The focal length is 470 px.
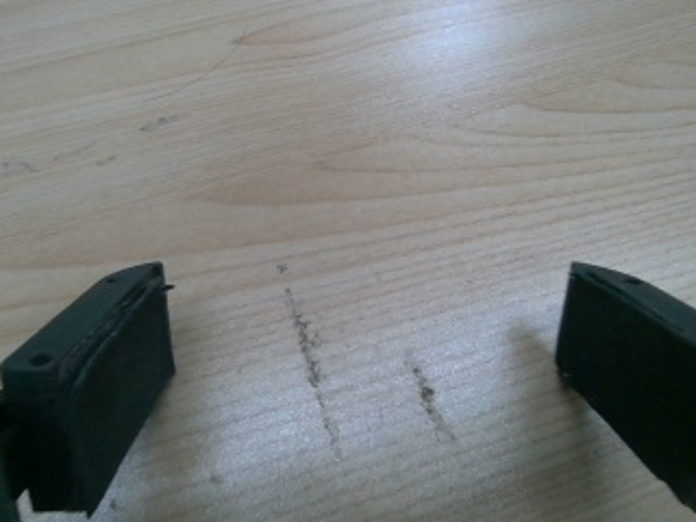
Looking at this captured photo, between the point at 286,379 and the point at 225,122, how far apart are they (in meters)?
0.075

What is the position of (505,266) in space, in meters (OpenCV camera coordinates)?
(0.037, 0.001, 0.115)

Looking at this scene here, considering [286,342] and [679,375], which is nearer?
[679,375]

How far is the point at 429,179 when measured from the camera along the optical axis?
0.126 meters

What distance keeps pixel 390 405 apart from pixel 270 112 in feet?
0.285

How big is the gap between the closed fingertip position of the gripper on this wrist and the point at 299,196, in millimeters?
29

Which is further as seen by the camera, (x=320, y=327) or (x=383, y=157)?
(x=383, y=157)

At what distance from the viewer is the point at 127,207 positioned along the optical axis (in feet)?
0.384

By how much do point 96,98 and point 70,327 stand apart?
96 mm

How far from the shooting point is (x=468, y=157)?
130mm

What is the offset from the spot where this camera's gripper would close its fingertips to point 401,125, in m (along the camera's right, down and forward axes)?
(0.014, -0.046, 0.020)

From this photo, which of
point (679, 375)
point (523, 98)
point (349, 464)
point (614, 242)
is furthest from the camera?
point (523, 98)

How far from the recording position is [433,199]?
123 mm

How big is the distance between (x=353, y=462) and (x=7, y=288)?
8.9 cm

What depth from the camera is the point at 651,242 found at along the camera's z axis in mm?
120

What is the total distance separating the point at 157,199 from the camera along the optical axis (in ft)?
0.389

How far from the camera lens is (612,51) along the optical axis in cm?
15.2

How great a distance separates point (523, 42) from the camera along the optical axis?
153 millimetres

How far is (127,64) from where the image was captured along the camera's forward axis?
0.141 meters

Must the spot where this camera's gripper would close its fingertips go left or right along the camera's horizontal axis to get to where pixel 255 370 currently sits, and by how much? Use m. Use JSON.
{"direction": "left", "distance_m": 0.021}

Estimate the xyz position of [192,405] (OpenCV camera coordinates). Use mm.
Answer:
(-32, 30, 95)

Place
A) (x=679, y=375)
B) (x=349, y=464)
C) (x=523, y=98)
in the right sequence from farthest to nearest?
(x=523, y=98)
(x=349, y=464)
(x=679, y=375)

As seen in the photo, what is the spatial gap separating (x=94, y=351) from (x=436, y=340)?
69mm

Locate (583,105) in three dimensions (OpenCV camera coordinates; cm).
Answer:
(6.8, -4.5, 14.1)

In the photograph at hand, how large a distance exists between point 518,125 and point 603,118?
0.025 metres

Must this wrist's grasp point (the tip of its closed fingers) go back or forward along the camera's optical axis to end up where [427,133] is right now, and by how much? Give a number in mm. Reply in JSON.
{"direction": "forward", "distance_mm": 19}

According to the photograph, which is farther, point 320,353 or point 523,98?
point 523,98
